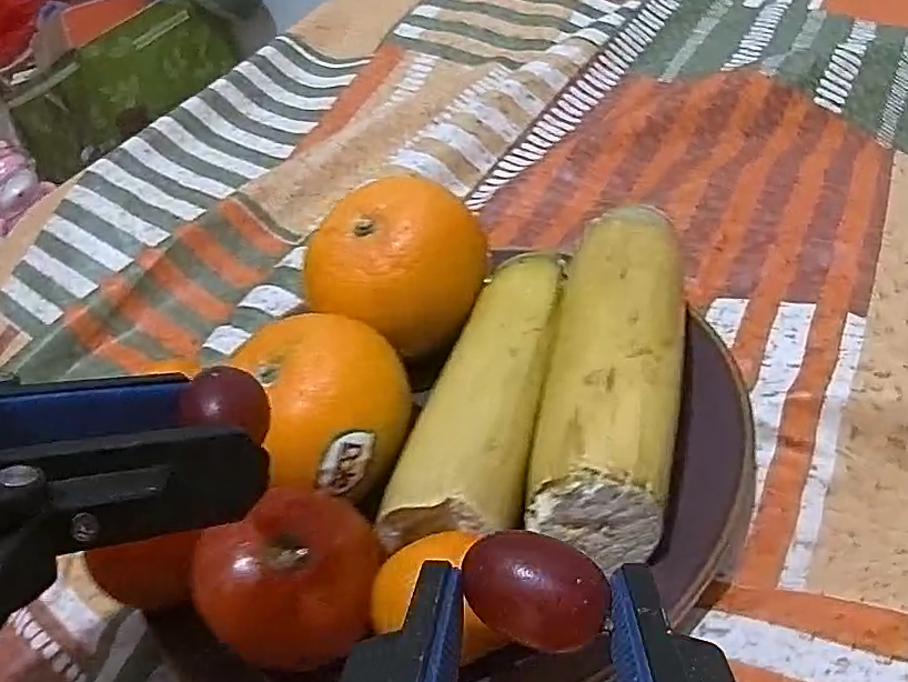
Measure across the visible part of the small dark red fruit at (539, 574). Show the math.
Actual span ≈ 1.9 cm
Edges: (517, 642), (552, 538)
Span in the image = √((552 − 517)² + (642 − 538)²) = 110 px
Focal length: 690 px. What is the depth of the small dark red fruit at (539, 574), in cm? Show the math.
Depth = focal length × actual span ÷ span in the image = 690 × 1.9 ÷ 110 = 11.9 cm
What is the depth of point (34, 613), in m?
0.194
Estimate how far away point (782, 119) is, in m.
0.319
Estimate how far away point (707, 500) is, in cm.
16.9
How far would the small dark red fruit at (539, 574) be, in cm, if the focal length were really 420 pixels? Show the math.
Depth = focal length × actual span ÷ span in the image = 420 × 1.9 ÷ 110 = 7.3 cm
